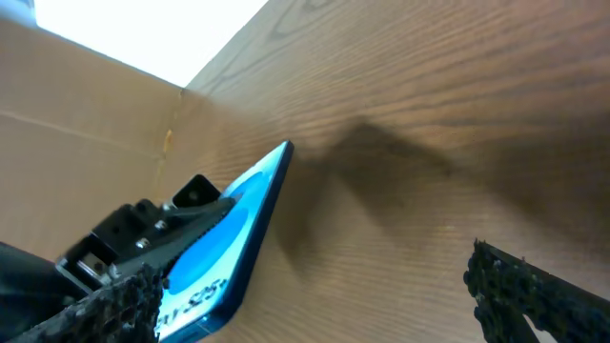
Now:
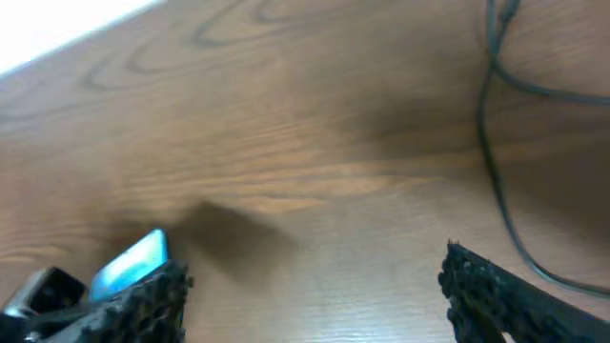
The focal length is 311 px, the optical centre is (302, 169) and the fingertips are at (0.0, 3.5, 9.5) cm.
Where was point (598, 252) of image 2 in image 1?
out of view
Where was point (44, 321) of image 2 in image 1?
[171, 215]
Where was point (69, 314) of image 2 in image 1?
[190, 212]
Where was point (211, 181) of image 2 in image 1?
[369, 109]
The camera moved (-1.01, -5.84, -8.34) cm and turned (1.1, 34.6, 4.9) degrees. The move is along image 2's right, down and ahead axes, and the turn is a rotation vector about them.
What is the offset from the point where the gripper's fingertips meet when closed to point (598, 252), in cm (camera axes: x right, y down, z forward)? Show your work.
Match in image 1: out of view, so can't triangulate
Depth: about 22.2 cm
Right of the camera: about 21.4 cm
Down from the camera: about 6.0 cm
From the fingertips = (right, down, depth) - fingertips = (21.4, 6.0, 22.2) - (0.0, 3.5, 9.5) = (21.4, 2.5, 12.7) cm
Between the fingers? no
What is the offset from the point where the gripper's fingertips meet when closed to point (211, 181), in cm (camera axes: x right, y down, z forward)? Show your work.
Match in image 1: (369, 109)
Lens distortion: small
Without the rotation = (369, 109) rotated by (-1.1, -34.6, -4.9) degrees = (168, 115)
Disparity in y = 115 - 181 = -66 px
Pixels from centre = 115 - 169 = -54 px
Depth = (focal length * move down - pixels from centre * move ahead) / disparity = (311 * (-5.84) - (-54) * (-8.34)) / (-66) = (-1816.24 - 450.36) / (-66) = -2266.6 / (-66) = 34.3 cm
Right of the camera = (x - centre x) * depth / focal length = (211 - 302) * 34.3 / 311 = -10.0 cm
Down from the camera = (y - centre y) * depth / focal length = (181 - 169) * 34.3 / 311 = 1.3 cm
From the fingertips = (right, down, depth) - fingertips = (-10.0, 1.3, 34.3) - (0.0, 3.5, 9.5) = (-10.0, -2.2, 24.8) cm
Between the fingers? no
